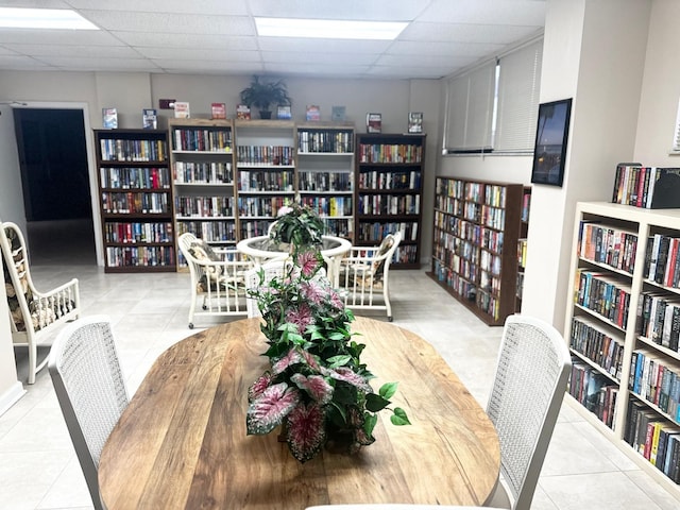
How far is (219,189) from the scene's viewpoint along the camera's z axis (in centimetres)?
669

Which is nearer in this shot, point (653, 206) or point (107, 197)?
point (653, 206)

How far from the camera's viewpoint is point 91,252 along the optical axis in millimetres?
7664

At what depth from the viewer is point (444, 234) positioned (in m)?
5.83

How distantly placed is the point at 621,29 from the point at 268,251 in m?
2.97

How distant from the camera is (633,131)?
9.52ft

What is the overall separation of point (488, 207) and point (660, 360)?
8.09 feet

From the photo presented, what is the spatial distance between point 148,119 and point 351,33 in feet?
10.5

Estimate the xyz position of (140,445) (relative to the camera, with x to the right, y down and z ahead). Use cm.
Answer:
(-52, 49, 124)

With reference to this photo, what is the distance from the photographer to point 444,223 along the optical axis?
19.2 ft

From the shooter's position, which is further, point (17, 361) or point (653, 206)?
point (17, 361)

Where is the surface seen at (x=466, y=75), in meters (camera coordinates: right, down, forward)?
(1.55, -2.18, 5.84)

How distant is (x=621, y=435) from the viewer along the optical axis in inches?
101

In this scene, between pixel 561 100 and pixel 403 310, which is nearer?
pixel 561 100

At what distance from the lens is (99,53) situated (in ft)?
16.6

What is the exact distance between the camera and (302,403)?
113cm

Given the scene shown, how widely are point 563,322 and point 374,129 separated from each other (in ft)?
13.3

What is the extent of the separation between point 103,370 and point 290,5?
9.36 feet

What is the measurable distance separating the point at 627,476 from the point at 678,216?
128cm

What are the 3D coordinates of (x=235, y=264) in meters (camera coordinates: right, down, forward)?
(-0.89, 0.08, 4.10)

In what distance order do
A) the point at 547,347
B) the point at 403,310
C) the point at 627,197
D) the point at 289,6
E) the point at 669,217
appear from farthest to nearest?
the point at 403,310 → the point at 289,6 → the point at 627,197 → the point at 669,217 → the point at 547,347

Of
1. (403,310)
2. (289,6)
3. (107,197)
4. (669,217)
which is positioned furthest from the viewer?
(107,197)

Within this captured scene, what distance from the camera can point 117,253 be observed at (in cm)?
640
